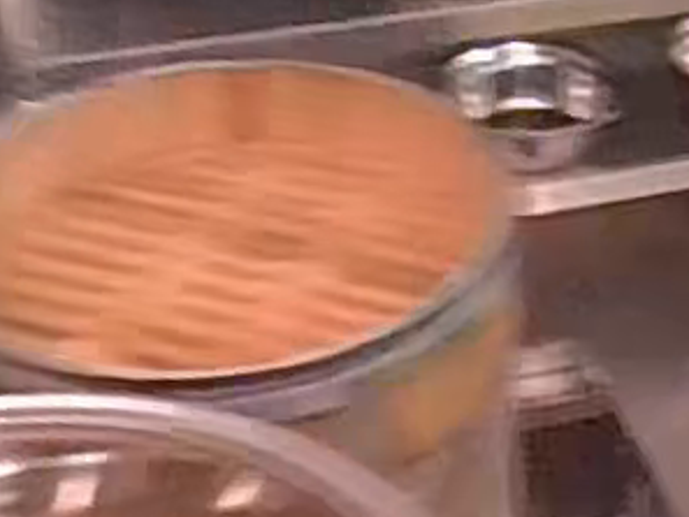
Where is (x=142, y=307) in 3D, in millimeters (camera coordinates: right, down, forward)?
(-70, 17, 544)

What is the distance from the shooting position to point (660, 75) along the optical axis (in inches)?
55.78

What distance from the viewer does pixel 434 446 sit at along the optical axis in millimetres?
509

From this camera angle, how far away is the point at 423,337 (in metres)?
0.501

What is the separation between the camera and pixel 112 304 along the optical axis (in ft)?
1.785

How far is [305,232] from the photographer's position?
0.579 meters

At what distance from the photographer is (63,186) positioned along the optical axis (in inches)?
24.17

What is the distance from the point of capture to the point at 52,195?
0.613 metres

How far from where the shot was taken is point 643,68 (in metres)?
1.418

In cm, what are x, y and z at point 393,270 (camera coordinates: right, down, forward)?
(1.9, 0.4, 57.1)

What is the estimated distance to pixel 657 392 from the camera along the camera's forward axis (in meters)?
1.502

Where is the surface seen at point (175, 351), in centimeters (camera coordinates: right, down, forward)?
(-5.8, 3.2, 53.4)
